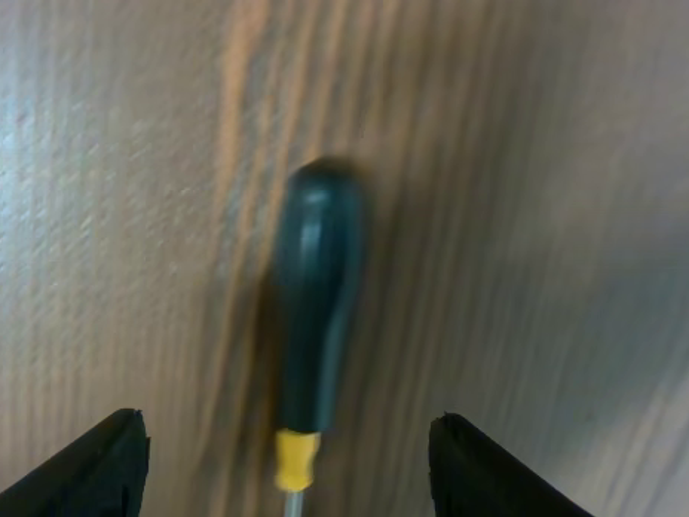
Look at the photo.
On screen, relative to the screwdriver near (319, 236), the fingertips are lower.
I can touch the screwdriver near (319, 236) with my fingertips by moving 9 mm right, 18 mm up and 60 mm forward.
